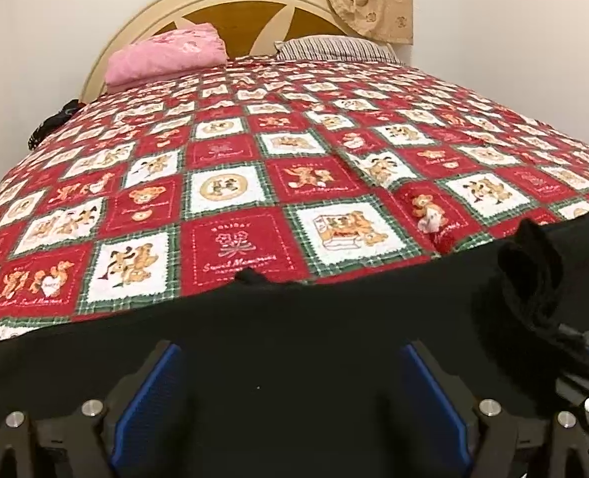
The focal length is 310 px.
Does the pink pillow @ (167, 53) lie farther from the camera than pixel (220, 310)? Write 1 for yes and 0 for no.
1

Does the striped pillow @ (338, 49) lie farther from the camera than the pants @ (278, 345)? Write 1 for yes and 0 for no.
1

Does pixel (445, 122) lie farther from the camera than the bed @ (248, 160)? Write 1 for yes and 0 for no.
1

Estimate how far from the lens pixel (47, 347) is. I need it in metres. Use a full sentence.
Pixel (47, 347) is at a depth of 0.136 metres.

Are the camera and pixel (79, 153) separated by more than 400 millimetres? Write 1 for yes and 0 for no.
1

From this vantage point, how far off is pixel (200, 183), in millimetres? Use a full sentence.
Pixel (200, 183) is at a depth of 317 millimetres.

